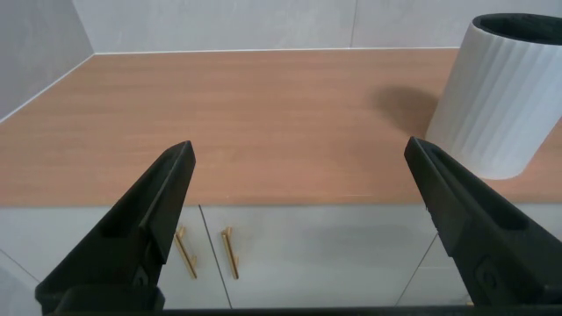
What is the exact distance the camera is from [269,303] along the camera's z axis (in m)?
0.702

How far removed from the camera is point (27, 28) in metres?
0.635

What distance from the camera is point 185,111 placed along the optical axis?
22.93 inches

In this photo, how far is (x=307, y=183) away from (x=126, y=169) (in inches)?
11.31

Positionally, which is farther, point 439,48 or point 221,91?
point 439,48

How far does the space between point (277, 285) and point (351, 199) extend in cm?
33.7

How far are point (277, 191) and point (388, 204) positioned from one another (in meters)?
0.169

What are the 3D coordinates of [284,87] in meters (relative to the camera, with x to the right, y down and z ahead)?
(0.008, -0.178, 0.666)

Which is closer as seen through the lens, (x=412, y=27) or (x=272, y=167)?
(x=272, y=167)

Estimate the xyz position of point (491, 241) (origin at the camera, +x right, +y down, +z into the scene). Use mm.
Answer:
(57, 21, 76)

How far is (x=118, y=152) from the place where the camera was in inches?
18.98

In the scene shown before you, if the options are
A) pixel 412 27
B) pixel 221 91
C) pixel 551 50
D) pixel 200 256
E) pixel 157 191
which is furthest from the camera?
pixel 412 27

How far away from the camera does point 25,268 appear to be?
54.6 centimetres

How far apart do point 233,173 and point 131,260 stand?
0.368 metres

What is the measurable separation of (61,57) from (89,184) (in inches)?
20.43

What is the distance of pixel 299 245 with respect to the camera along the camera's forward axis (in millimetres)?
509

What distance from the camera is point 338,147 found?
0.492 m

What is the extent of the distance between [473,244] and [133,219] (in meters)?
0.102

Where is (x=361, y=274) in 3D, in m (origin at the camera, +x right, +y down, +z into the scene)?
(0.173, 0.238, 0.605)

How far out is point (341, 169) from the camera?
0.447 m

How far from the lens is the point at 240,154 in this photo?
47.7cm

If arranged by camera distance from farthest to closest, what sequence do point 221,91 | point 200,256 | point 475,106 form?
1. point 221,91
2. point 200,256
3. point 475,106

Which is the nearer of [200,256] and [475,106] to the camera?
[475,106]
